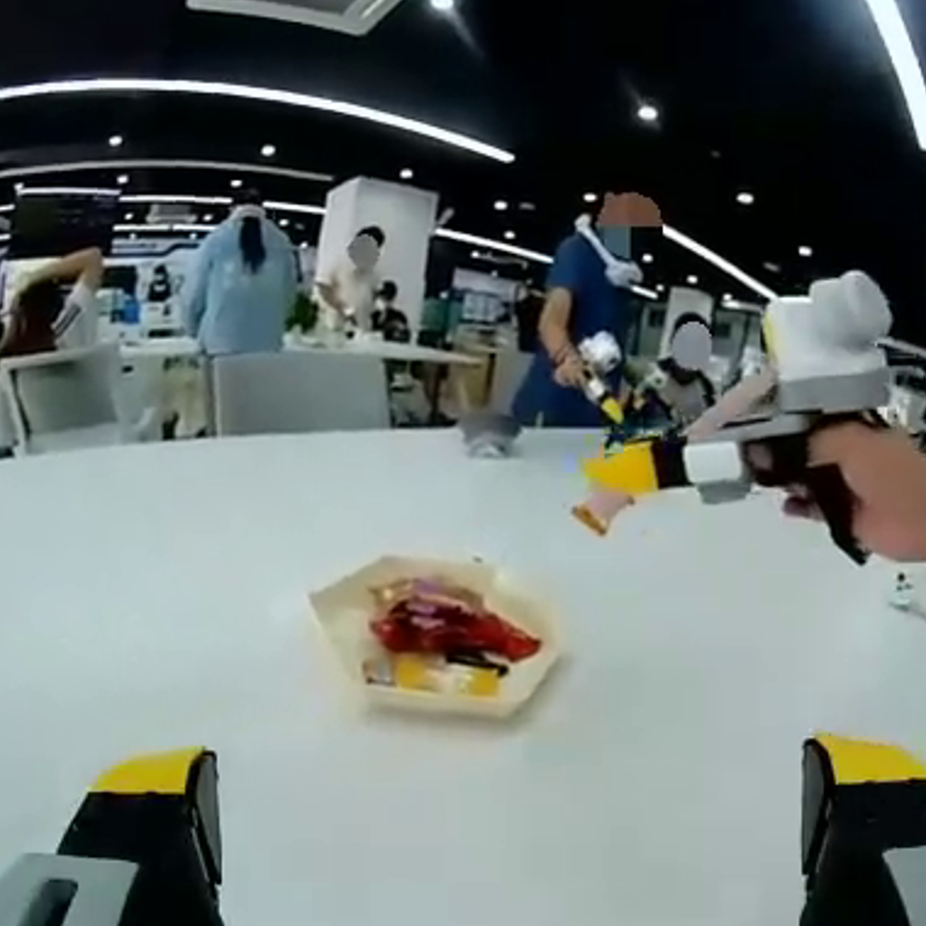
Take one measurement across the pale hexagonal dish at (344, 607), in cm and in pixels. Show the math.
Physical size ≈ 19.9 cm
Edges: (320, 626), (558, 645)
Apparent size = √((558 − 320)² + (645 − 626)²) = 239 px
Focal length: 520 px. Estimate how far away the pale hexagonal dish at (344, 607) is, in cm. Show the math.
Distance = focal length × physical size ÷ apparent size = 520 × 19.9 ÷ 239 = 43.3 cm
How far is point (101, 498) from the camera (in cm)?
55.9
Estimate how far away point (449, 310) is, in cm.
413.4
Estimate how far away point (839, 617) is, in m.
0.582
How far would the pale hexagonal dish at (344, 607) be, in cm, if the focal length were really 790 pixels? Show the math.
Distance = focal length × physical size ÷ apparent size = 790 × 19.9 ÷ 239 = 65.8 cm
